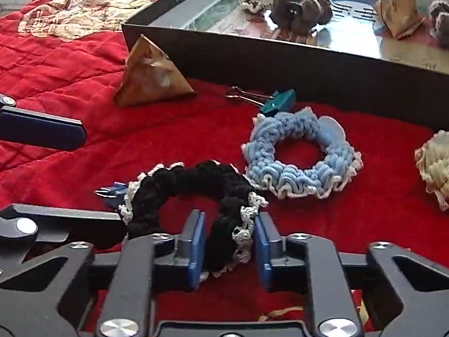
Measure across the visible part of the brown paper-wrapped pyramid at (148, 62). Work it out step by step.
Real size ≈ 4.9 cm
Edge pixels: (144, 36), (155, 102)
Apparent size = √((155 - 144)² + (102 - 36)²) = 67 px
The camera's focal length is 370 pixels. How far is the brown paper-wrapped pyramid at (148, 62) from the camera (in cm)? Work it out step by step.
Distance = focal length × real size / apparent size = 370 × 4.9 / 67 = 27.1 cm
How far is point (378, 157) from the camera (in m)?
0.207
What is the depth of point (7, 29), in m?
0.436
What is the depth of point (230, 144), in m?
0.230
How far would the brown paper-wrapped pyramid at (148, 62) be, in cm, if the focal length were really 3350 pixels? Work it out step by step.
Distance = focal length × real size / apparent size = 3350 × 4.9 / 67 = 245.0 cm
